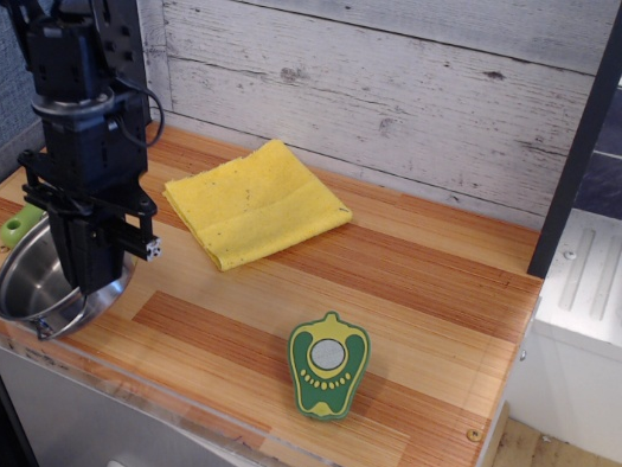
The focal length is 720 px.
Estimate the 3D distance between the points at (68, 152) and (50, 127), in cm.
1.5
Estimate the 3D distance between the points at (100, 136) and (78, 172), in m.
0.021
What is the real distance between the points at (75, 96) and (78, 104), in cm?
0.4
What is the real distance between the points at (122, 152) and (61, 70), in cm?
5.4
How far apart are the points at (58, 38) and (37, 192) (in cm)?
10.4
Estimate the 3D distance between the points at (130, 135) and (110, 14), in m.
0.061
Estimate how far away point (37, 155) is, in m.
0.404
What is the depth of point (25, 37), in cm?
33.9
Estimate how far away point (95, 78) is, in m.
0.342
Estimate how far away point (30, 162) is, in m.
0.395
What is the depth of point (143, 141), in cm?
38.2
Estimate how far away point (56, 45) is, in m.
0.329
